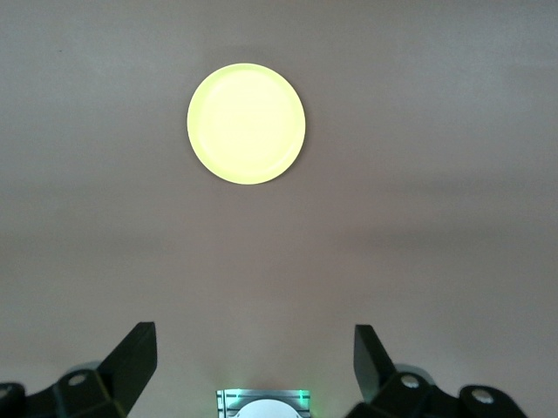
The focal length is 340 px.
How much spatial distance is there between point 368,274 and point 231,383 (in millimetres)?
362

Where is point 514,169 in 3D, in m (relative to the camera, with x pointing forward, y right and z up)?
(0.557, 0.390, 0.068)

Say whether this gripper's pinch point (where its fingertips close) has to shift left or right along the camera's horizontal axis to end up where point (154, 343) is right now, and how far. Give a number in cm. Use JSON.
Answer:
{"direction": "left", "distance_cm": 4.5}

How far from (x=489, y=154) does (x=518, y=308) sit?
1.010ft

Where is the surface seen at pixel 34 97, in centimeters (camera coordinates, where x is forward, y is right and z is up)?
(53.5, -39.6, 18.2)

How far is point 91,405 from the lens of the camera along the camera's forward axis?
0.09m

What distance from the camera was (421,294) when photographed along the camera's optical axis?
0.63 m

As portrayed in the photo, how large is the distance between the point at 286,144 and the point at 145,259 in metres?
0.33

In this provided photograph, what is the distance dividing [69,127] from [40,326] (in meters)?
0.40

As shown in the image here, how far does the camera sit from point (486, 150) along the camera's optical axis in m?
0.55

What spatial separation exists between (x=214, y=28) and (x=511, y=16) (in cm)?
44.0

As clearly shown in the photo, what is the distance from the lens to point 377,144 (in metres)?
0.55

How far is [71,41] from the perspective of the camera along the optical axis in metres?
0.51

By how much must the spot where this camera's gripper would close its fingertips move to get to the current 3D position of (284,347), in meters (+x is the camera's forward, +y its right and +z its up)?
(0.499, 0.018, -0.212)

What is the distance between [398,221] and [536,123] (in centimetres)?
26.5

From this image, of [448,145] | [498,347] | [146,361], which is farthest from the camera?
[498,347]

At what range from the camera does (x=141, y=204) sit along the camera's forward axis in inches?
22.97

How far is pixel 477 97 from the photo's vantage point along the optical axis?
0.53m

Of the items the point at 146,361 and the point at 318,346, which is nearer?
the point at 146,361

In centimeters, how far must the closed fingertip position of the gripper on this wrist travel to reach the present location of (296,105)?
42.6

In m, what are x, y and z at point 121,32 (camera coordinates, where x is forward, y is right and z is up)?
(0.508, -0.243, 0.271)

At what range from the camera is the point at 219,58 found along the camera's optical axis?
1.697 ft

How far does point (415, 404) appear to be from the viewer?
9.5 cm

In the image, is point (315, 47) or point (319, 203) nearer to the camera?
point (315, 47)

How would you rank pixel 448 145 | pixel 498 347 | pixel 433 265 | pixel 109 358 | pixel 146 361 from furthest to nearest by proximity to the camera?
pixel 498 347
pixel 433 265
pixel 448 145
pixel 146 361
pixel 109 358

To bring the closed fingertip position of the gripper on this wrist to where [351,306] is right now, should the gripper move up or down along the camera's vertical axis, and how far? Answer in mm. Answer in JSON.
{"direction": "down", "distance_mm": 123}
